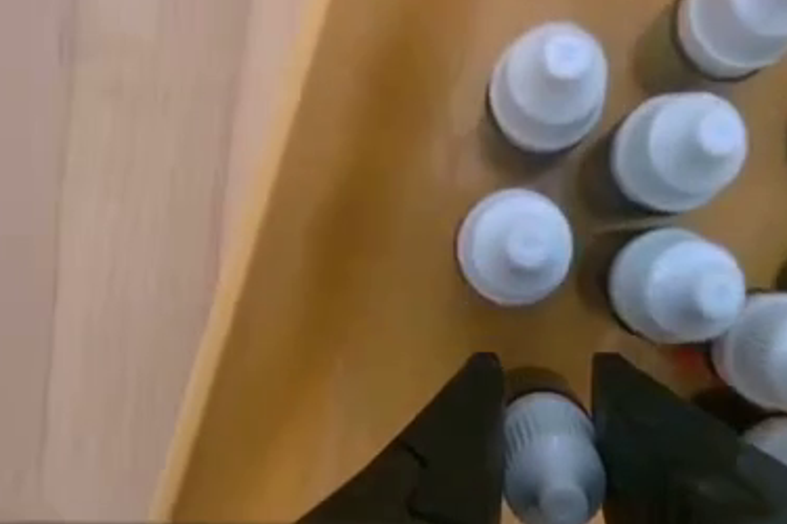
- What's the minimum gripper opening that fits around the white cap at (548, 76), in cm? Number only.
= 1.7
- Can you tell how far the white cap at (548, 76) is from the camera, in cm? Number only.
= 9.3
